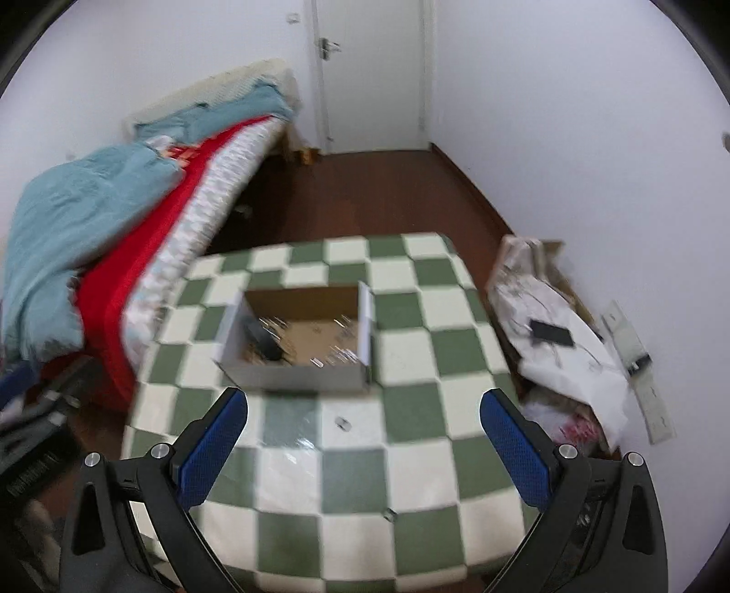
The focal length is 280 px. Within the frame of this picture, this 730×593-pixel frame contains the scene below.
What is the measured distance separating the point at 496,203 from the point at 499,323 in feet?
2.69

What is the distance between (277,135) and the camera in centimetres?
140.7

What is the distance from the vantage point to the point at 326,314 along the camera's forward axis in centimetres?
40.1

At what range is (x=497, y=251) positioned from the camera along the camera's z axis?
118.5cm

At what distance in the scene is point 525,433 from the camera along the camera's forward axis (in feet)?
0.24

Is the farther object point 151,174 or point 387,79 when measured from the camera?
point 387,79

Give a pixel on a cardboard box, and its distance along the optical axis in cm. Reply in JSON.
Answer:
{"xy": [297, 346], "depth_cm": 38.0}

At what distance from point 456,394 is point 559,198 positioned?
2.897ft

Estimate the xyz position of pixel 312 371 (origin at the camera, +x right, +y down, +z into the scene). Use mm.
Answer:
(-54, 66, 296)

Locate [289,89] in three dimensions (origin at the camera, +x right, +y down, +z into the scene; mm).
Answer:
(-537, -1605, 1526)

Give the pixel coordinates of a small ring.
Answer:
(342, 423)

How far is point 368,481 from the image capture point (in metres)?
0.26

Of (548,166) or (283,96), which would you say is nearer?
(548,166)

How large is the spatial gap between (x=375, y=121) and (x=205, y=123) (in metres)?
1.28

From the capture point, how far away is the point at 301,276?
0.47 m

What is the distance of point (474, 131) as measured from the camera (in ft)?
4.20

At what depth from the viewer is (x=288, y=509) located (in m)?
0.24

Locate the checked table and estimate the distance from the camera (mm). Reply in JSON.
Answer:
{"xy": [410, 365], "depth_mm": 356}

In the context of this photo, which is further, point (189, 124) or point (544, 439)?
point (189, 124)

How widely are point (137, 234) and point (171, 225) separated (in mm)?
112
